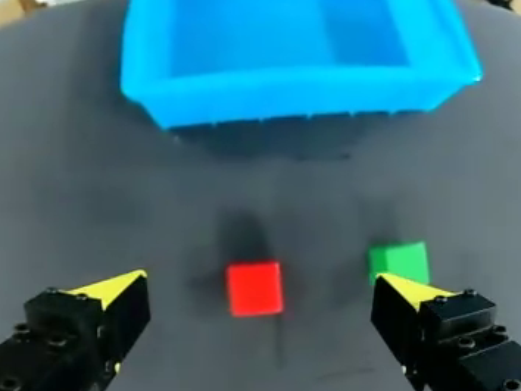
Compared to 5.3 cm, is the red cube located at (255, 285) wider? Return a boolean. false
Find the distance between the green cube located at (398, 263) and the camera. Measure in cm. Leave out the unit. 17.7
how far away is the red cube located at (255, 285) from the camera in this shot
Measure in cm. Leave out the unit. 17.2
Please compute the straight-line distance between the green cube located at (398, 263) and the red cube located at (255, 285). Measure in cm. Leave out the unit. 9.1
